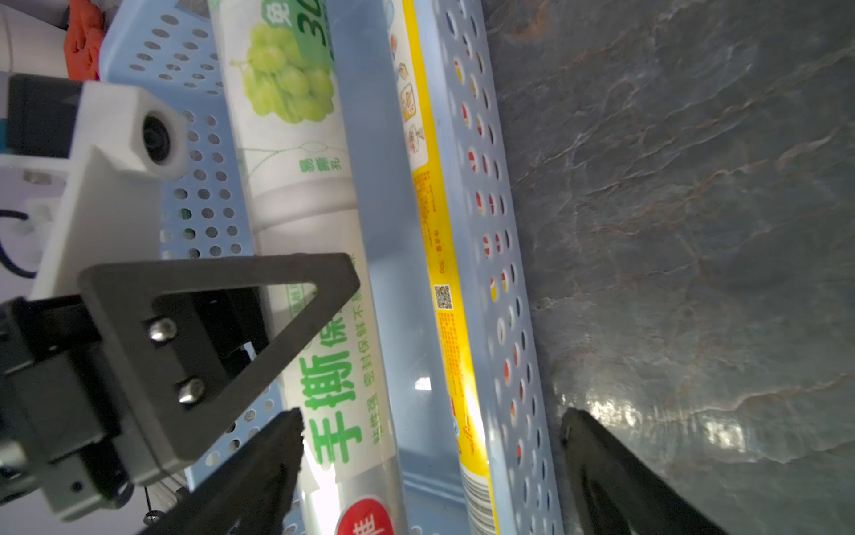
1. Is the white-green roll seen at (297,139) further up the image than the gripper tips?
Yes.
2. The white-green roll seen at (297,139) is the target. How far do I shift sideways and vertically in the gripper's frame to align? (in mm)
It's 53 millimeters to the left and 75 millimeters up.
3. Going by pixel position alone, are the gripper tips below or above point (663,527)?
In the photo, the gripper tips are above point (663,527).
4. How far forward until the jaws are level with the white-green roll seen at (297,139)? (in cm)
Still 6.4 centimeters.
